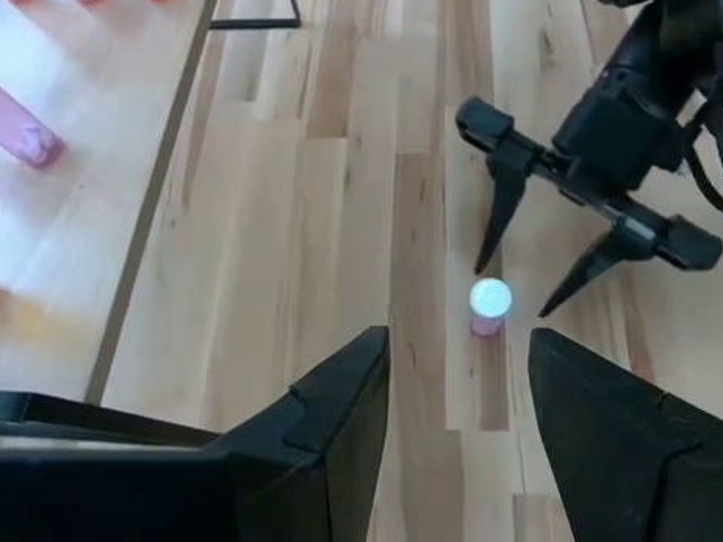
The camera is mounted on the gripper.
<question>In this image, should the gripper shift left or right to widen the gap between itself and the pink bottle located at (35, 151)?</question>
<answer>Right</answer>
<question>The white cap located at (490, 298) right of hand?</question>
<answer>Yes</answer>
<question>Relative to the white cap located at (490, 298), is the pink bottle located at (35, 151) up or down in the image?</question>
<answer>Up</answer>
